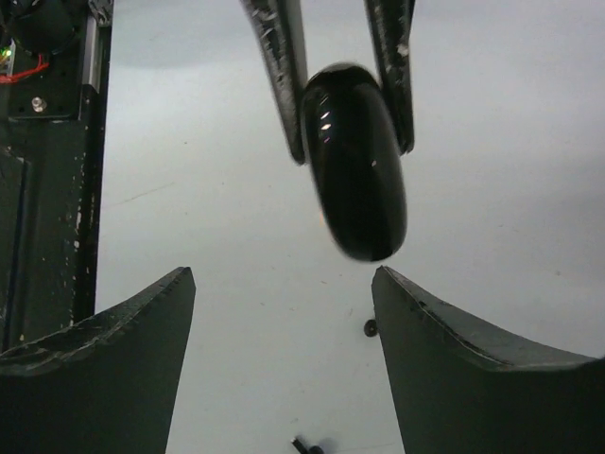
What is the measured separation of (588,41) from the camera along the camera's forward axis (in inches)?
19.03

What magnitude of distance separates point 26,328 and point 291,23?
1.291ft

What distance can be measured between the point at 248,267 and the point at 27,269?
0.212 metres

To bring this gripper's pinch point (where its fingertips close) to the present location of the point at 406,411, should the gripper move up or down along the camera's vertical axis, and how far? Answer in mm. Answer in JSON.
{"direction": "down", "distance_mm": 32}

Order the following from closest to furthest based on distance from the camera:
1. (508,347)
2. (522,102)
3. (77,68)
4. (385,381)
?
1. (508,347)
2. (385,381)
3. (77,68)
4. (522,102)

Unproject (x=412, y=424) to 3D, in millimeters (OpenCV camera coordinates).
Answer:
(28, 51, 105)

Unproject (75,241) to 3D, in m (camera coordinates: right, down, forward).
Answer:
(-0.223, 0.014, 0.387)

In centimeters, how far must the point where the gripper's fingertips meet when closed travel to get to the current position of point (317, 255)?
25.4

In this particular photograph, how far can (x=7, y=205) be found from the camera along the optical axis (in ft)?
1.274

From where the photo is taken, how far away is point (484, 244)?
416 millimetres

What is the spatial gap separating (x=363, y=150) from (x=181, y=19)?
443 millimetres

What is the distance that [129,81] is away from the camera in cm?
43.3

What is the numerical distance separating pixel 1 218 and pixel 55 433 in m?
0.417

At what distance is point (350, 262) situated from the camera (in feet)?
1.320

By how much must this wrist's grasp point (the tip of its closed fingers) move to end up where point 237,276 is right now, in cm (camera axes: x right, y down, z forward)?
(-5.6, 3.0, 24.3)

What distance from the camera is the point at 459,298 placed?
1.316 ft

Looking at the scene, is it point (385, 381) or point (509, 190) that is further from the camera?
point (509, 190)

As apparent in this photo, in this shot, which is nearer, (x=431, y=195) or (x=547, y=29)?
(x=431, y=195)

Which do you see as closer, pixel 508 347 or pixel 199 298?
pixel 508 347

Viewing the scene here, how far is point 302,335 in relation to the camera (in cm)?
38.3

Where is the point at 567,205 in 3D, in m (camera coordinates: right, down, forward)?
(0.276, -0.022, 0.432)

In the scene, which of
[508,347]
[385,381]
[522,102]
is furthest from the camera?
[522,102]

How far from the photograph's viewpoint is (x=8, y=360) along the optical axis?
2.47 inches

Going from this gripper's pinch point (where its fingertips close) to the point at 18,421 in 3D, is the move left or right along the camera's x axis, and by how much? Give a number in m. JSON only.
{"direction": "left", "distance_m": 0.032}

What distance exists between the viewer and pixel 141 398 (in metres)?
0.091

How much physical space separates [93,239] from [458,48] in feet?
1.466

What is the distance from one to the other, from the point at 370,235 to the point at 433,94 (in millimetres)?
396
